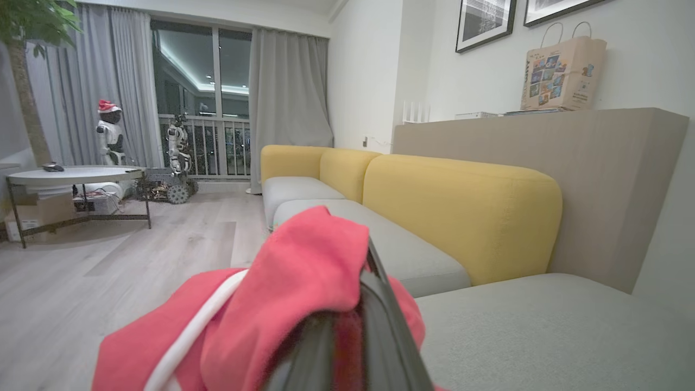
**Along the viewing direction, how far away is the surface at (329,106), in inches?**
140.4 in

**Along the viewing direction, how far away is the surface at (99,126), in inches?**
103.3 in

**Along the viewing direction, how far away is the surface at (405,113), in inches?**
81.8 in

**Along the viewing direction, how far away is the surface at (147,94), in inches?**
118.8 in

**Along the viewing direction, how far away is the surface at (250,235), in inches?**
80.9 in

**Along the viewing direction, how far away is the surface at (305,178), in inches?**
104.4 in

